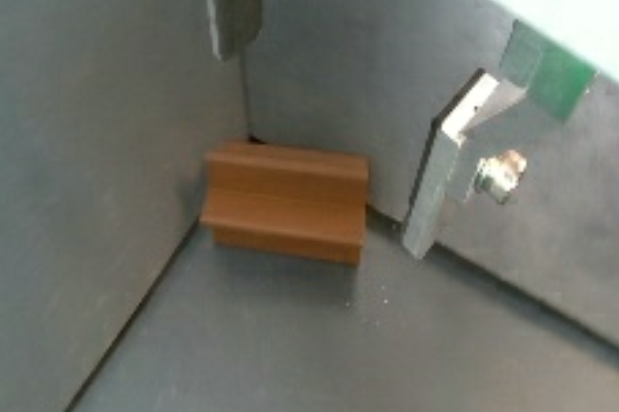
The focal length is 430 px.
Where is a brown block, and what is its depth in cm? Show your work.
Location: (306, 203)
Opposite edges: (209, 191), (363, 211)
Apparent size = √((363 − 209)² + (211 − 191)²) = 155 px
Actual size ≈ 9.7 cm
Distance from the camera = focal length × actual size ÷ apparent size = 430 × 9.7 ÷ 155 = 26.9 cm
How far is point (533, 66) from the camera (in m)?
0.094
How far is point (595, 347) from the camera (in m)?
0.253
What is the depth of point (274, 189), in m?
0.267
